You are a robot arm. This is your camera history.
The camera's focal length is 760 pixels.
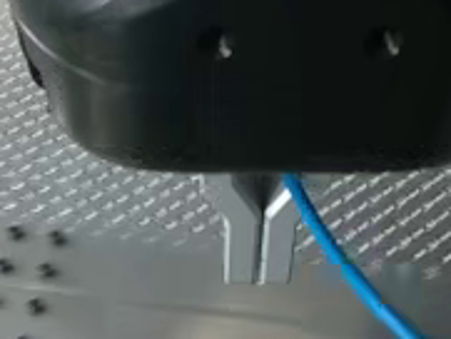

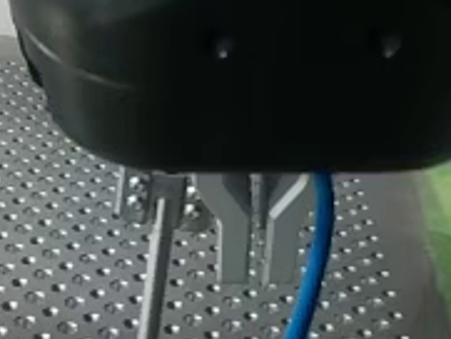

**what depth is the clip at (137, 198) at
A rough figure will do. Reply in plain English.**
The depth is 252 millimeters.

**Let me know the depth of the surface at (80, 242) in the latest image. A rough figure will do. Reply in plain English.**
About 422 millimeters.

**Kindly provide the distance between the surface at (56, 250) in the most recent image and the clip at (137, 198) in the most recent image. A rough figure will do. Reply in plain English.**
Close to 175 millimeters.

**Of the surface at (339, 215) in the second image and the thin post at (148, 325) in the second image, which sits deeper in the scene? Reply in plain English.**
The surface at (339, 215) in the second image is the farther one.

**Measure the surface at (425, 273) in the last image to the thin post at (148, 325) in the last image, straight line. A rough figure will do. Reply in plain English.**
My estimate is 233 millimeters.

